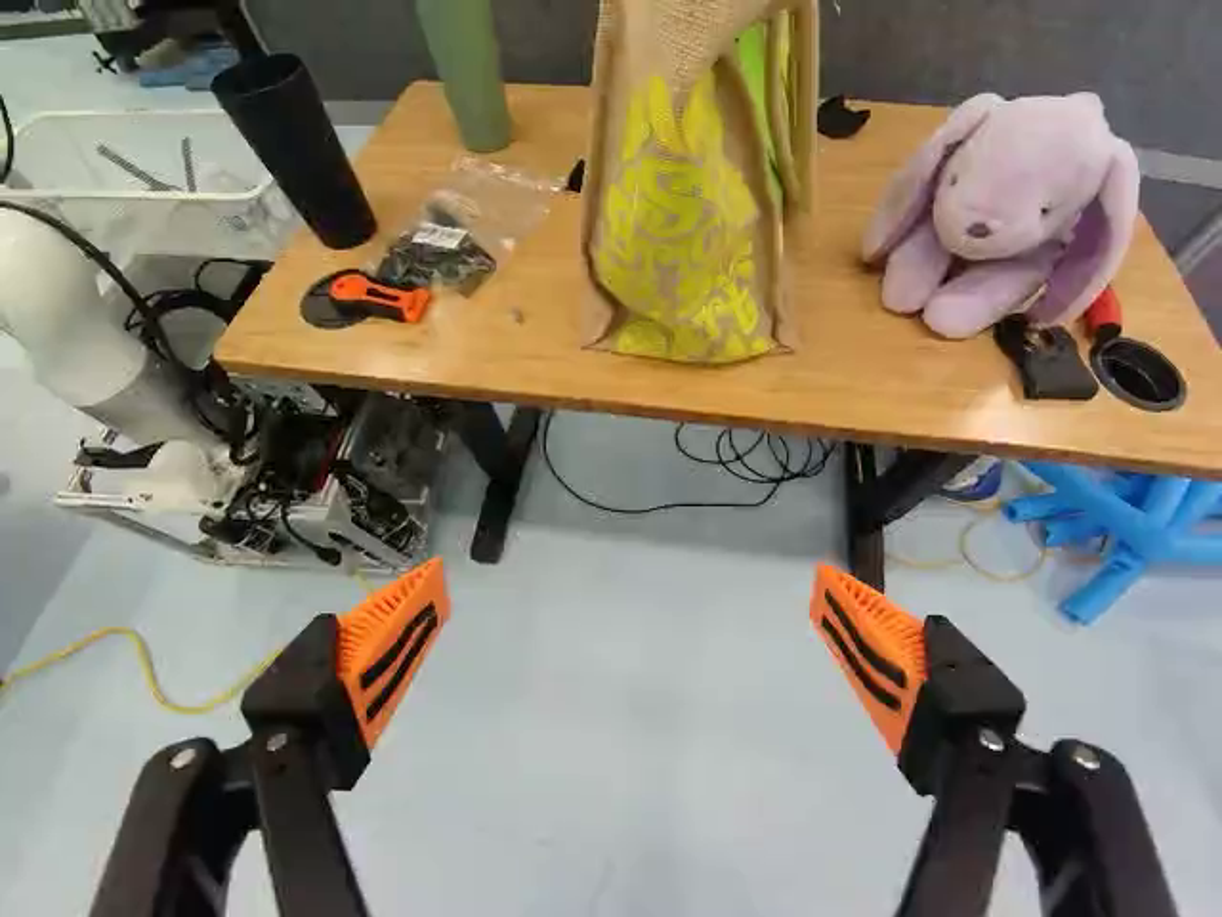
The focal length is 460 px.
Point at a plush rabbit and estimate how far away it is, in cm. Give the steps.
Location: (1012, 220)
Edges: (998, 94), (1002, 317)
Span in the image = √((1002 - 998)² + (317 - 94)²) = 223 px
Physical span ≈ 18.8 cm
Distance from the camera = focal length × physical span / span in the image = 460 × 18.8 / 223 = 38.8 cm
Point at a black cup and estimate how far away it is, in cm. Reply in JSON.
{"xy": [294, 153], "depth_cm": 45.0}
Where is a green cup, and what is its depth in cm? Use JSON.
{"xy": [463, 75], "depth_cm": 55.3}
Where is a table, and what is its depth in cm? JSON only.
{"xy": [518, 352], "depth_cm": 46.8}
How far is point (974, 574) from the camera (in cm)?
107.7
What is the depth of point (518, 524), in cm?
115.0
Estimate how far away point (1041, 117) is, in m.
0.338
